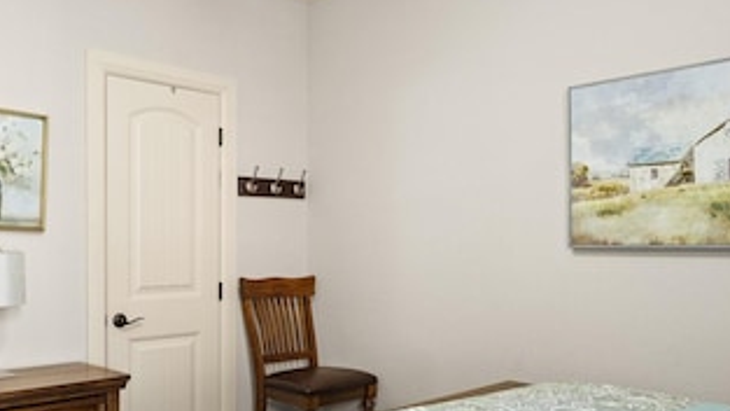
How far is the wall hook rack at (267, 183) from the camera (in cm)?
398.4
